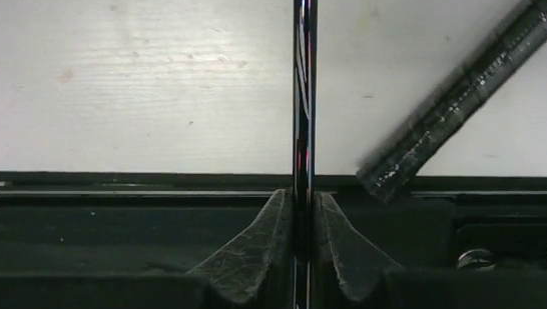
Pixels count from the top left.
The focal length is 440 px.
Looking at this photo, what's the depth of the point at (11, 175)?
Its depth is about 30.5cm.
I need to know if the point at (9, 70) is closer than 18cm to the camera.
no
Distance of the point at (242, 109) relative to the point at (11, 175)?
16.4cm or so.
